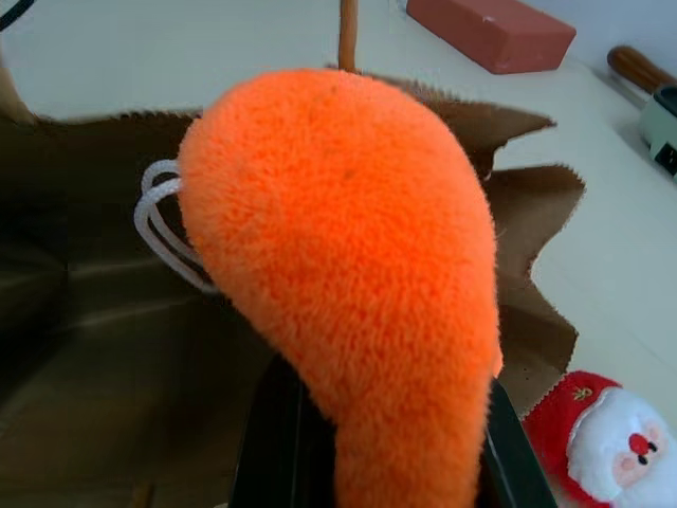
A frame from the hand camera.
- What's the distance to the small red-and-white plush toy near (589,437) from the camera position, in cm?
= 17.6
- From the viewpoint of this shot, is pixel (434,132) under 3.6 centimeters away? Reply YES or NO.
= NO
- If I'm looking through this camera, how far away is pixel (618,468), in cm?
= 17.1
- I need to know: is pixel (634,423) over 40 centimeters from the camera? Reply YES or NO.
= NO
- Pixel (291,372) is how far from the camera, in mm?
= 65
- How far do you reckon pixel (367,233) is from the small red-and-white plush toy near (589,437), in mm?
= 178
